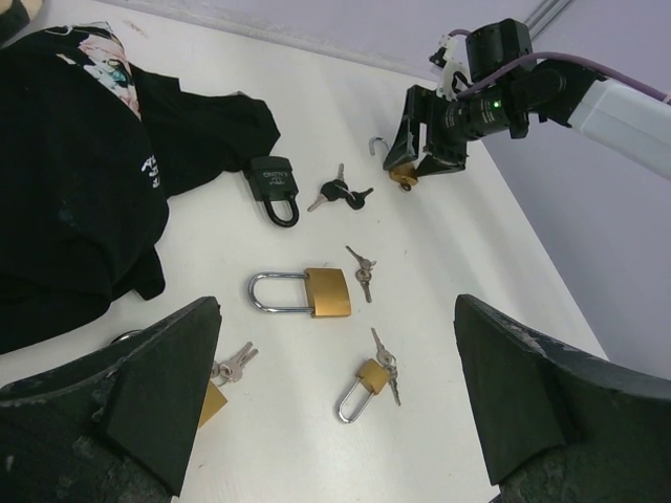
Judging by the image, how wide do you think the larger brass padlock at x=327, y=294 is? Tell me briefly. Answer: The larger brass padlock at x=327, y=294: about 4.6cm.
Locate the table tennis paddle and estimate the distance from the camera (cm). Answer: I can't spot any table tennis paddle.
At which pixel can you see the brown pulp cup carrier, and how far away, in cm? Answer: I can't answer that: there isn't a brown pulp cup carrier in the photo.
